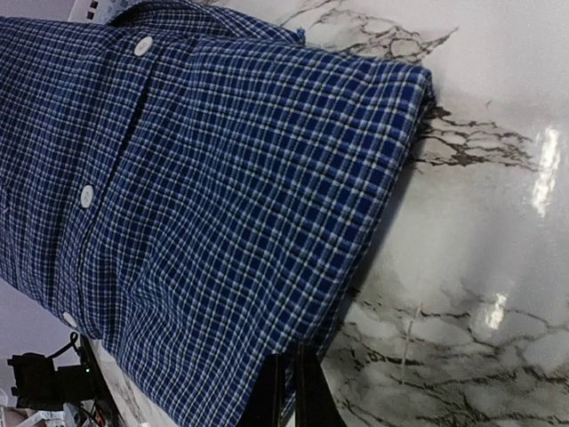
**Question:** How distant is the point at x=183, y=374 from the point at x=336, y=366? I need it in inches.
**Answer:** 3.0 in

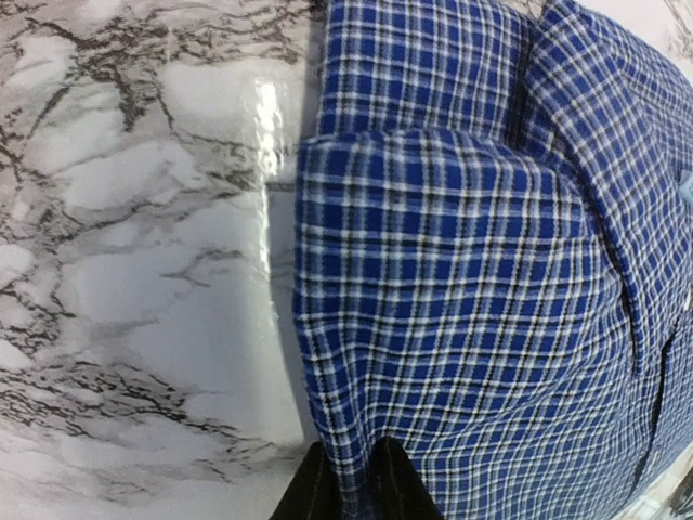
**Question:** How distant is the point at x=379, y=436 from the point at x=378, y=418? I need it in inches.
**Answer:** 0.2 in

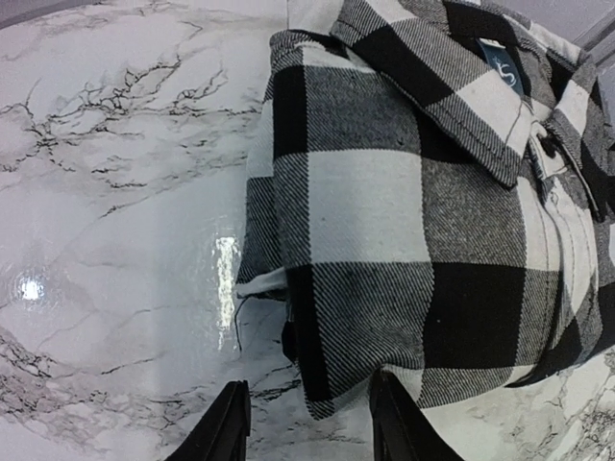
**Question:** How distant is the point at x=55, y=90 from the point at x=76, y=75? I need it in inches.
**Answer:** 0.6 in

